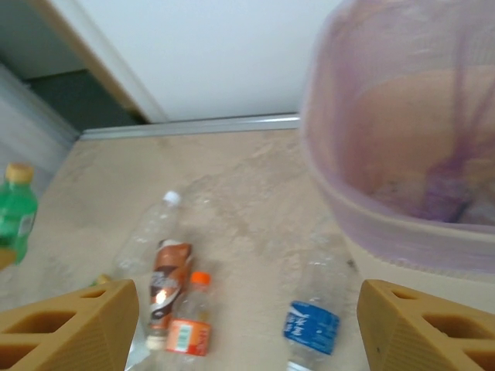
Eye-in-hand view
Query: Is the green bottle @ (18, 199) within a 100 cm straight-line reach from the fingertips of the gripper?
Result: Yep.
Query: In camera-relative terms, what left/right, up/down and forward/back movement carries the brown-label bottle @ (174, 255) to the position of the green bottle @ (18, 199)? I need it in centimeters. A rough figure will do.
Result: 20 left, 9 up, 7 back
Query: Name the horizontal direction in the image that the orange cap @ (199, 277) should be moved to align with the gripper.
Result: right
